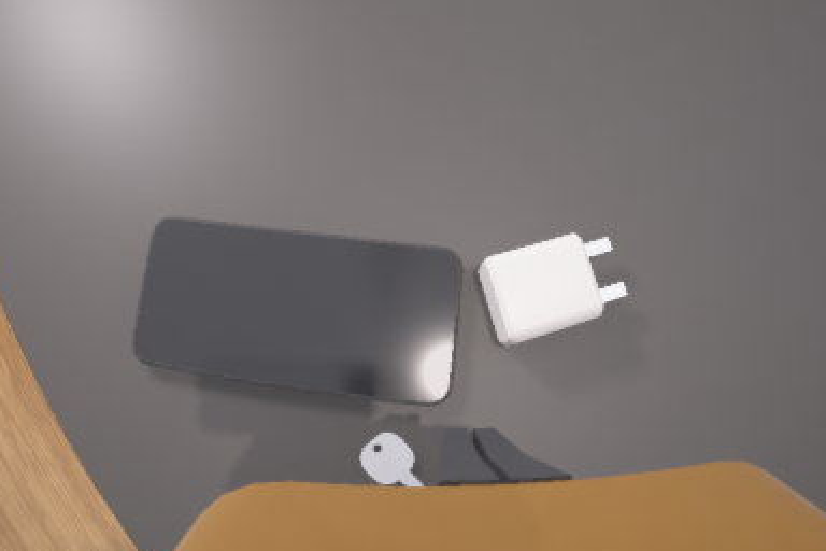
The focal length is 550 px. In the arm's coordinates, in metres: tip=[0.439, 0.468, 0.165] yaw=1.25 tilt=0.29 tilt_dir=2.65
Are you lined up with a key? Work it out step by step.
Key: at (390, 461)
Going straight down, the gripper lands at: (434, 421)
Gap right in the picture ≈ -0.019 m
Gap up in the picture ≈ -0.018 m
Picture right, in the arm's axes = (cos(yaw), sin(yaw)) = (cos(1.25), sin(1.25)) = (0.315, 0.949)
Picture up, in the arm's axes = (-sin(yaw), cos(yaw)) = (-0.949, 0.315)
Move = gap right × picture right + gap up × picture up = -0.019 × (0.315, 0.949) + (-0.018) × (-0.949, 0.315) = (0.011, -0.024) m
Target = tip + move = (0.439, 0.468) + (0.011, -0.024) = (0.450, 0.444) m
Length of the move = √(0.011² + (-0.024)²) = 0.026 m
Lined up (within 0.02 m)? 0.026 ≥ 0.02, so no
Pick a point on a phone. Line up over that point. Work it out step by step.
Phone: at (300, 311)
Going straight down, the gripper lands at: (434, 421)
Gap right in the picture ≈ -0.061 m
Gap up in the picture ≈ 0.047 m
Picture right, in the arm's axes = (cos(yaw), sin(yaw)) = (cos(1.25), sin(1.25)) = (0.315, 0.949)
Picture up, in the arm's axes = (-sin(yaw), cos(yaw)) = (-0.949, 0.315)
Move = gap right × picture right + gap up × picture up = -0.061 × (0.315, 0.949) + 0.047 × (-0.949, 0.315) = (-0.064, -0.043) m
Target = tip + move = (0.439, 0.468) + (-0.064, -0.043) = (0.375, 0.425) m
Length of the move = √((-0.064)² + (-0.043)²) = 0.077 m
Lined up before the move (within 0.02 m)? 0.077 ≥ 0.02, so no
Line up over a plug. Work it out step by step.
Plug: at (545, 287)
Going straight down, the gripper lands at: (434, 421)
Gap right in the picture ≈ 0.044 m
Gap up in the picture ≈ 0.057 m
Picture right, in the arm's axes = (cos(yaw), sin(yaw)) = (cos(1.25), sin(1.25)) = (0.315, 0.949)
Picture up, in the arm's axes = (-sin(yaw), cos(yaw)) = (-0.949, 0.315)
Move = gap right × picture right + gap up × picture up = 0.044 × (0.315, 0.949) + 0.057 × (-0.949, 0.315) = (-0.040, 0.060) m
Target = tip + move = (0.439, 0.468) + (-0.040, 0.060) = (0.399, 0.528) m
Length of the move = √((-0.040)² + 0.060²) = 0.072 m
Lined up before the move (within 0.02 m)? 0.072 ≥ 0.02, so no
